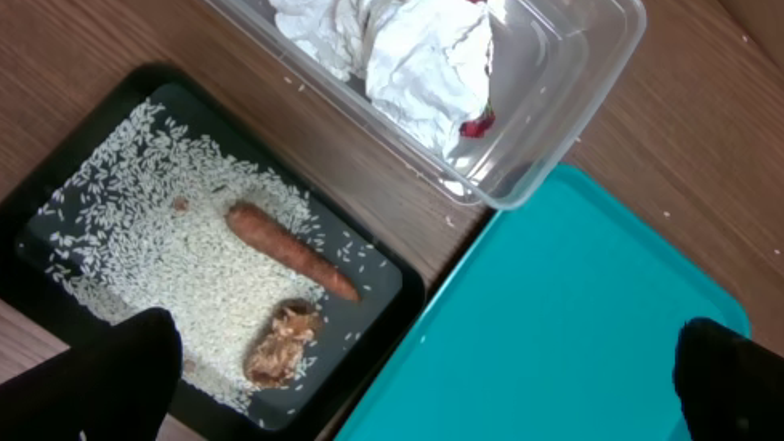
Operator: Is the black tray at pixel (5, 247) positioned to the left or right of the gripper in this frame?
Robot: left
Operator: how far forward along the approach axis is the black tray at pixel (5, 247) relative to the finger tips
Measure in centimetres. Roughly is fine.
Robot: 22
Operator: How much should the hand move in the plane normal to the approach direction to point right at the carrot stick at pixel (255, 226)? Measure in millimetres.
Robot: 129 left, 145 down
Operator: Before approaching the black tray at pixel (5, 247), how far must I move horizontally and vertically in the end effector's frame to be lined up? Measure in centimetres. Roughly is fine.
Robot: 30 left, 15 down
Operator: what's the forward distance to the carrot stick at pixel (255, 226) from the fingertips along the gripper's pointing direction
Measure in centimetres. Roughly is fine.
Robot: 25
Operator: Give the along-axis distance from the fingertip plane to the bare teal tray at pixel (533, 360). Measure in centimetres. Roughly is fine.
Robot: 27
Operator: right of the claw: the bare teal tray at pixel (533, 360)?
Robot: yes
